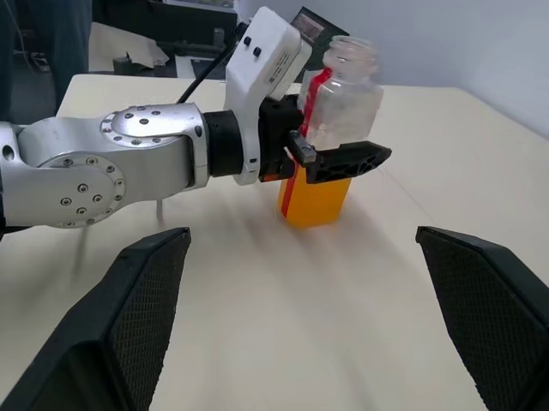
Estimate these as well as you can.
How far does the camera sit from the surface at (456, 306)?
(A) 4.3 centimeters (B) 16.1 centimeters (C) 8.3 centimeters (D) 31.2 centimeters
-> C
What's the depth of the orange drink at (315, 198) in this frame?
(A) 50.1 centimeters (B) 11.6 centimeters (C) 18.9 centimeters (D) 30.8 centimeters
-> D
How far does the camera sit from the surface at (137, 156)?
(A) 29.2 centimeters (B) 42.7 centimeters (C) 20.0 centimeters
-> C
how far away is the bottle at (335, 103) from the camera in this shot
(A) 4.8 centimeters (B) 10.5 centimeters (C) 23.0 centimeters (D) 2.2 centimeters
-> C
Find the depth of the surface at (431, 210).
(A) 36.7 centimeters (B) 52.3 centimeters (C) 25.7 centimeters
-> A
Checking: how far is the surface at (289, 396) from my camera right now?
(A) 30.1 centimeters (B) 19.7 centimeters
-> B
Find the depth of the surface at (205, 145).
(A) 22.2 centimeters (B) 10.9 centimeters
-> A
